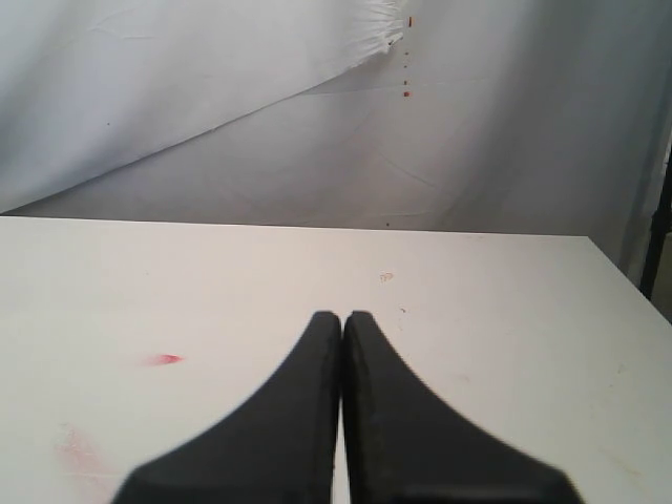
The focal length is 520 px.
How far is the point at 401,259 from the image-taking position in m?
0.634

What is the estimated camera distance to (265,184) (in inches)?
39.39

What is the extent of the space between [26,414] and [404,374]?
40.9 centimetres

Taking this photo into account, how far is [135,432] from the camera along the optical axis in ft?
1.247

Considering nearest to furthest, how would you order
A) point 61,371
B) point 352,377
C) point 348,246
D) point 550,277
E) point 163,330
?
1. point 352,377
2. point 61,371
3. point 163,330
4. point 550,277
5. point 348,246

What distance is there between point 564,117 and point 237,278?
682mm

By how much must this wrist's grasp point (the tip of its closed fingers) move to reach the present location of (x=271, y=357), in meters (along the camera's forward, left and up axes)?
(0.340, 0.058, -0.078)

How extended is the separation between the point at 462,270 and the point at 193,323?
1.017ft

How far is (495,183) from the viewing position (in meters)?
0.992

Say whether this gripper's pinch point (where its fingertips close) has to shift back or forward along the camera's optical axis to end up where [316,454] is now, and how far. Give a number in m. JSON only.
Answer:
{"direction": "back", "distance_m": 0.059}

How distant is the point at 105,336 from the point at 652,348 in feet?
1.659

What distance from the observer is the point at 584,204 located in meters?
1.004

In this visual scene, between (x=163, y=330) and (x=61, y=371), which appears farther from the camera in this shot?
(x=163, y=330)

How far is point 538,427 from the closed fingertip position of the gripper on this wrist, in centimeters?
32.9

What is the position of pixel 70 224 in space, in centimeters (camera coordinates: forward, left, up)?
(71.4, 36.2, 1.0)

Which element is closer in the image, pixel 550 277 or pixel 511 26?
pixel 550 277

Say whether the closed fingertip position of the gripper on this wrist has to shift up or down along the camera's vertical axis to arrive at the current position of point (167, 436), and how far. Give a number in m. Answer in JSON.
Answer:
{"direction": "down", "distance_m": 0.115}

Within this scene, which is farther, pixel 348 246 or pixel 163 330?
pixel 348 246

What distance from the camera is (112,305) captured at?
533mm

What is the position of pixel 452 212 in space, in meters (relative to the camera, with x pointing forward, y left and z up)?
(1.018, -0.230, 0.037)

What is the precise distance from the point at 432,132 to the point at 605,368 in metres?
0.588

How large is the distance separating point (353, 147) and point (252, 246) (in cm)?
38.2

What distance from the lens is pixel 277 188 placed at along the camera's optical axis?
1.003 metres

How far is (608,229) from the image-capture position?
1023 millimetres

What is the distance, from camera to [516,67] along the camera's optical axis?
0.910 metres

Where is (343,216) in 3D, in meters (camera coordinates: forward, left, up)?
(1.024, -0.017, 0.029)

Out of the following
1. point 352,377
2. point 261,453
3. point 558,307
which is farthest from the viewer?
point 558,307
